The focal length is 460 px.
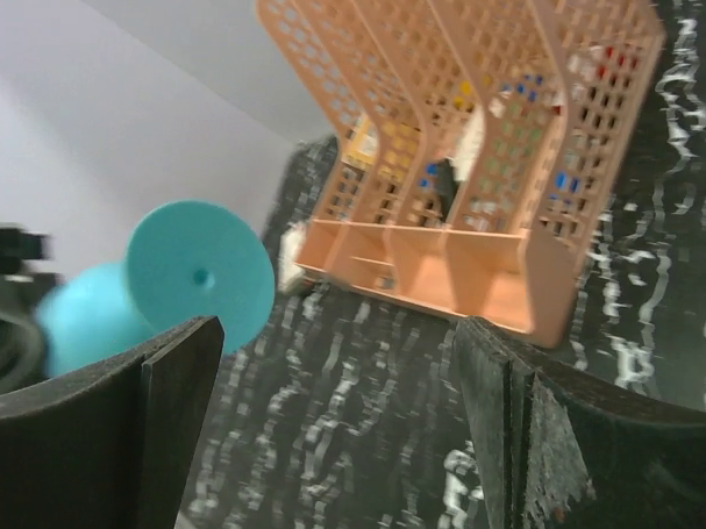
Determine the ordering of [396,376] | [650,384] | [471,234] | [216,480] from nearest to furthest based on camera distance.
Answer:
[650,384] < [471,234] < [396,376] < [216,480]

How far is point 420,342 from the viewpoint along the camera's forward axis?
49.3cm

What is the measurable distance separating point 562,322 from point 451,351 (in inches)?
4.53

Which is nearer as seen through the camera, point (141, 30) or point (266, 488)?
point (266, 488)

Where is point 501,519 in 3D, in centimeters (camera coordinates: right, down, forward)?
(3.5, 6.0, 10.5)

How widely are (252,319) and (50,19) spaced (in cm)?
81.5

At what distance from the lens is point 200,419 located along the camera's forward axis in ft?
0.435

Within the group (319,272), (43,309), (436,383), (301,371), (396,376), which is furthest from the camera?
(301,371)

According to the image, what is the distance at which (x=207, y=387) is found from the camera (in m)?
0.141

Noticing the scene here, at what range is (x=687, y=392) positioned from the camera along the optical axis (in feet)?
0.974

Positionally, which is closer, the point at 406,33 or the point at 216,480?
the point at 406,33

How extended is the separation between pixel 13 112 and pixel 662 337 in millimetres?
897

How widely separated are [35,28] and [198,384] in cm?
86.6

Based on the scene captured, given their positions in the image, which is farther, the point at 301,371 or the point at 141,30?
the point at 141,30

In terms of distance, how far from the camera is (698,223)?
0.335 metres

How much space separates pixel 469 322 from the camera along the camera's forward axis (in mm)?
137

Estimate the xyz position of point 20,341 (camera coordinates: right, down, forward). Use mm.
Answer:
(-134, 31, 184)

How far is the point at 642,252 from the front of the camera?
14.07 inches

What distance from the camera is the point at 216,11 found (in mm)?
724

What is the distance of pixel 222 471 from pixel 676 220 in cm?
65.4

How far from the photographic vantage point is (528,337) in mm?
373

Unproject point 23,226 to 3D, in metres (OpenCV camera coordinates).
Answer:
(-0.515, -0.060, 0.717)

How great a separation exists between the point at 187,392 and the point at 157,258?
0.091 meters
